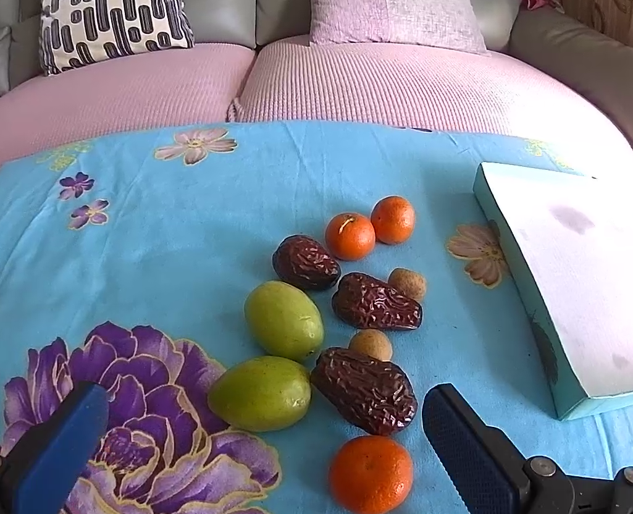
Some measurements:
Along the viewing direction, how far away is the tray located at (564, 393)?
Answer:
approx. 180 mm
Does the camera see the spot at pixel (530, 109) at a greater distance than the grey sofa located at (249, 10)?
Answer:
nope
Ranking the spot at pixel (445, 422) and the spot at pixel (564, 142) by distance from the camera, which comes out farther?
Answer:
the spot at pixel (564, 142)
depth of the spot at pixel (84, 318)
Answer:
approx. 220 mm
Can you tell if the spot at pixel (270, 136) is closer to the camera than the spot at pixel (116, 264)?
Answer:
nope
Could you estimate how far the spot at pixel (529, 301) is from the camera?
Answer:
approx. 234 mm
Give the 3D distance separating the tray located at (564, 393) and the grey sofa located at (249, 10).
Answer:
approx. 1020 mm
